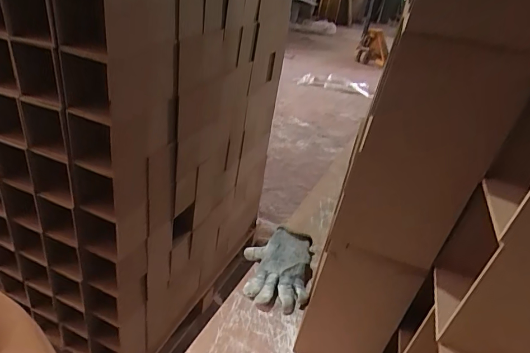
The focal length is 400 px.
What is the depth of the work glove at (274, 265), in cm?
70.9
